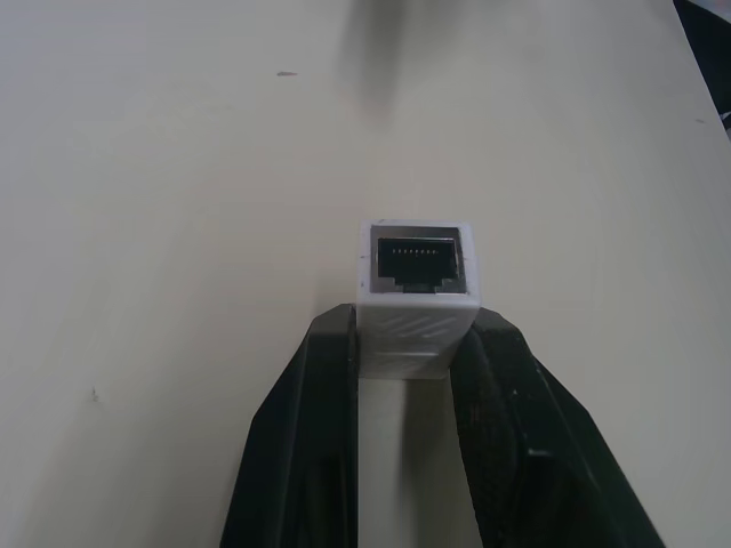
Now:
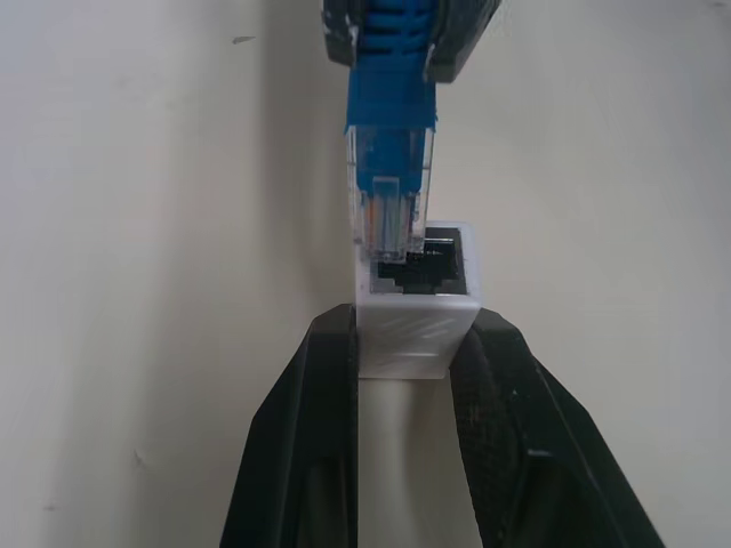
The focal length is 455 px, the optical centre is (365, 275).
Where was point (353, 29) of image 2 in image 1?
out of view
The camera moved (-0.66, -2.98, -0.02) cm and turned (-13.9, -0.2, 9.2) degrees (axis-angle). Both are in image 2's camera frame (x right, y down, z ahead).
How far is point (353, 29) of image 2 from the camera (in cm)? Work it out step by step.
Match in image 1: out of view, so can't triangulate
Depth by eye ≈ 6.1 cm
